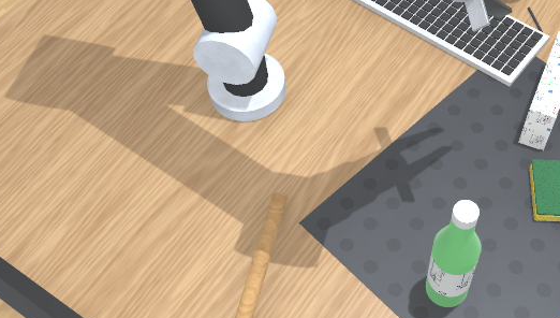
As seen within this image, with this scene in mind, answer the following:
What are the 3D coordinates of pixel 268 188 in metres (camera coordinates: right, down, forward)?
(-0.017, 0.046, 1.112)

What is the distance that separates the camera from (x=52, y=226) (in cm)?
111.6

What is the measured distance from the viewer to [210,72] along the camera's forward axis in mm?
1110

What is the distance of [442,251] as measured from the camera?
0.86 meters

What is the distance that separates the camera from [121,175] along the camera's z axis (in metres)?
1.15

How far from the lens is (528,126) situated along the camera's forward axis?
1063 millimetres

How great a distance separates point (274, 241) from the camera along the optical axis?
1043 millimetres

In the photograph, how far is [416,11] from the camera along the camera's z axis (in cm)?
125.8

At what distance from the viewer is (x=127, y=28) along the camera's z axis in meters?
1.33

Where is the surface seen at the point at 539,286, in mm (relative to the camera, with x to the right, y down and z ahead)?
(369, 181, 976)

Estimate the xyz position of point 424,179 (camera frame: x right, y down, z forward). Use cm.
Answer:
(22.6, 3.3, 108.9)

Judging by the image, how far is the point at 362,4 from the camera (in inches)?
51.06
